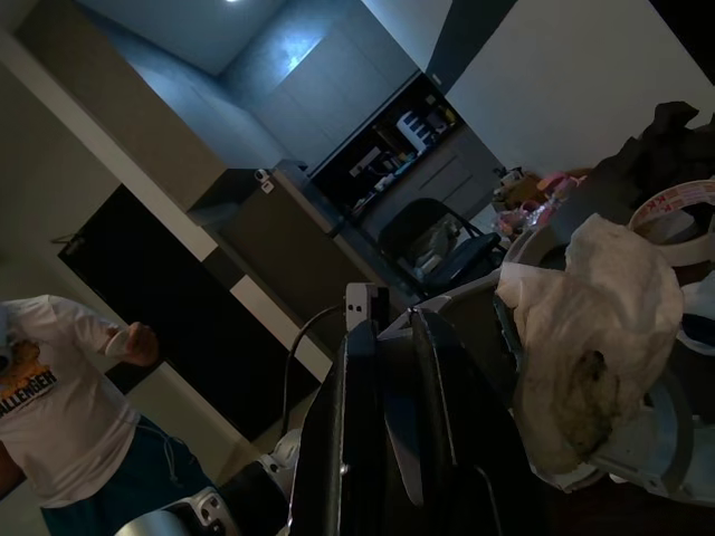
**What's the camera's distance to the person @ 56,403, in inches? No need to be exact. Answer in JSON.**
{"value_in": 48}

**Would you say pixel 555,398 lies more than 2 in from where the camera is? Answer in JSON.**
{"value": true}

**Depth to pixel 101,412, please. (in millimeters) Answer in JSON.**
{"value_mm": 1300}

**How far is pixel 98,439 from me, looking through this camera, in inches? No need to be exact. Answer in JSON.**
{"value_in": 51}

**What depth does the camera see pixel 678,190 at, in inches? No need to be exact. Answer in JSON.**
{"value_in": 16}

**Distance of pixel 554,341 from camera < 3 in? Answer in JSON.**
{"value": false}

